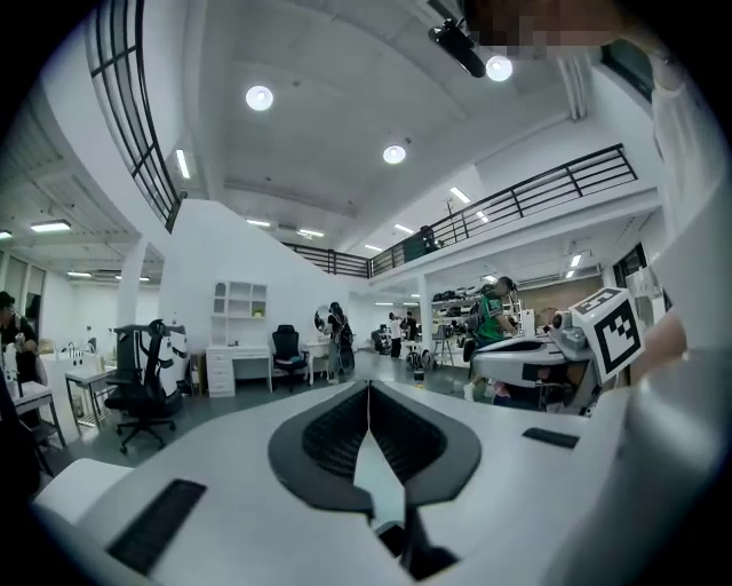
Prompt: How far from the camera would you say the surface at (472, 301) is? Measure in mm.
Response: 3478 mm

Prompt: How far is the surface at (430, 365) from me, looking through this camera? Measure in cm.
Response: 381.1 cm

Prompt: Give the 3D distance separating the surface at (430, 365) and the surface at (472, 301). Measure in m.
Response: 1.789 m

